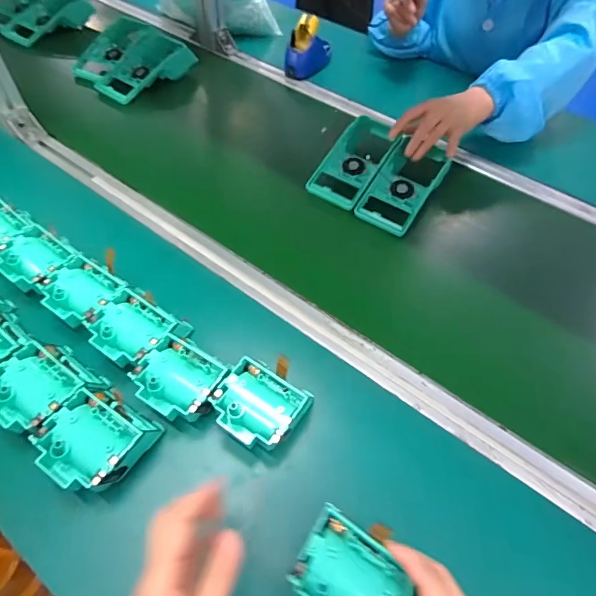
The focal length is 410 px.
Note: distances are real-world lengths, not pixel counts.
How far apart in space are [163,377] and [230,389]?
2.57 inches

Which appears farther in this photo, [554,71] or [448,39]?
[448,39]

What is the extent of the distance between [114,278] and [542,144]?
29.51 inches

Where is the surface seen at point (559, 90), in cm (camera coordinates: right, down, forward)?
(43.5, -34.6, 65.8)

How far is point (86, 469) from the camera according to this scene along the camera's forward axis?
1.124ft

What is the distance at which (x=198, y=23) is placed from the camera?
0.852 metres

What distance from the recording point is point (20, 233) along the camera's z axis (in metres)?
0.478

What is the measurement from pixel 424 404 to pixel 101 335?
332 millimetres

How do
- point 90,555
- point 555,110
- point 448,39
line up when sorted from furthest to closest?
point 448,39, point 555,110, point 90,555

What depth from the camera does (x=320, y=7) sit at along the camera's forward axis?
2132 mm

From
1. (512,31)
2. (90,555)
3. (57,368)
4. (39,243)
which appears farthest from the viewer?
(512,31)

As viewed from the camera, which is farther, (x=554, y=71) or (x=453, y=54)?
(x=453, y=54)

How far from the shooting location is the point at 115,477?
1.166ft

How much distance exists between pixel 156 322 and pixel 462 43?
2.920 ft

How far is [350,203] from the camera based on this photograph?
582mm

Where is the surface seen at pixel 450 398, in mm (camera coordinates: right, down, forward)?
(162, 105, 431)

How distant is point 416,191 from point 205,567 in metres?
0.525

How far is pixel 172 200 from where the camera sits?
37.46 inches

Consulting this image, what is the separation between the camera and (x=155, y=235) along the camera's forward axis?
53.8 centimetres

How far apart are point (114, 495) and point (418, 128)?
0.603 metres

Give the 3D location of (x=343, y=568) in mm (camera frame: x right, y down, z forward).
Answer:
(31, 182, 280)

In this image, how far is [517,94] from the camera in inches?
23.65
